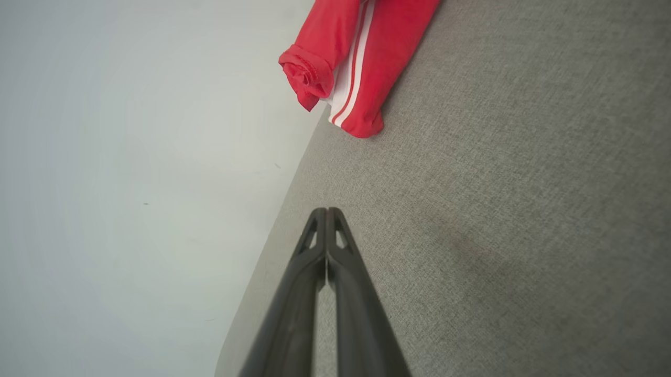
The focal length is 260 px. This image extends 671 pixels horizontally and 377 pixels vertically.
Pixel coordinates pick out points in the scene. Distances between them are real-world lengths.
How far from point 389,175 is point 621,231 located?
0.484 ft

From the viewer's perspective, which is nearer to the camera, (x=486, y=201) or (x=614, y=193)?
(x=614, y=193)

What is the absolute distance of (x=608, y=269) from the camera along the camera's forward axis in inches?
3.58

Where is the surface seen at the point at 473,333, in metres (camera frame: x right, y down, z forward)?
(0.067, 0.071, 0.122)

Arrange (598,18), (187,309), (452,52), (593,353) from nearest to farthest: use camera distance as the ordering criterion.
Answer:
(593,353), (598,18), (452,52), (187,309)

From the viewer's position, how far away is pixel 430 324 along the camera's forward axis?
14.1 cm

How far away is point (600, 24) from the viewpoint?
118 mm

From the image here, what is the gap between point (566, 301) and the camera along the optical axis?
9.8 centimetres

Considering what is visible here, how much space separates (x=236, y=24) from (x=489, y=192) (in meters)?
0.50

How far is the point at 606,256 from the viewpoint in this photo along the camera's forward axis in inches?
3.65

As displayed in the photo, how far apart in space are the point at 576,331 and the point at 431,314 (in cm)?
6.5

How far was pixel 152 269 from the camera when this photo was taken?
57.6cm

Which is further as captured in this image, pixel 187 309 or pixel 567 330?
pixel 187 309

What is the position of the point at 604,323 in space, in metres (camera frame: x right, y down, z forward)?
(0.098, 0.049, 0.087)

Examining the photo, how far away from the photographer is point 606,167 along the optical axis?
10.0 centimetres

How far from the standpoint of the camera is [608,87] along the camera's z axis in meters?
0.11

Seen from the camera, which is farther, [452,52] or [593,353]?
[452,52]

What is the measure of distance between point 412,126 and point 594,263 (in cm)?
15.3

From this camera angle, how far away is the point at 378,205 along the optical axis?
22.2cm

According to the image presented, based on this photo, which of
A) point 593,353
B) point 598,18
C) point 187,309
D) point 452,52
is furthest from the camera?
point 187,309

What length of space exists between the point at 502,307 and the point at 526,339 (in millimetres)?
14

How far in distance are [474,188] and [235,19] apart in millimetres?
488

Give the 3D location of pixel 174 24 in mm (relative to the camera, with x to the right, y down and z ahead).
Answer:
(-276, -282, 435)
